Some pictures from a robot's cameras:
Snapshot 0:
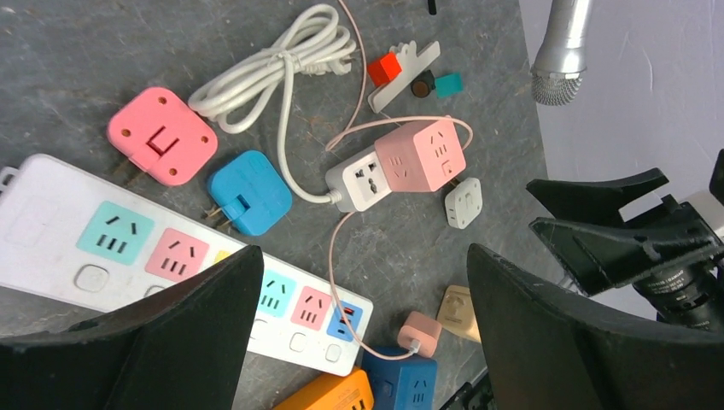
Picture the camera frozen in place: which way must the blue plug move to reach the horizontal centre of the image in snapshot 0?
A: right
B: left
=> A
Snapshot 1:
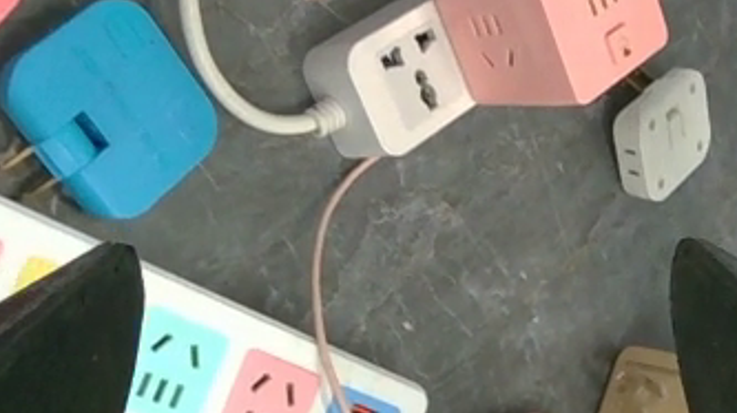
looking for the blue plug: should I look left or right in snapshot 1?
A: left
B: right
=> A
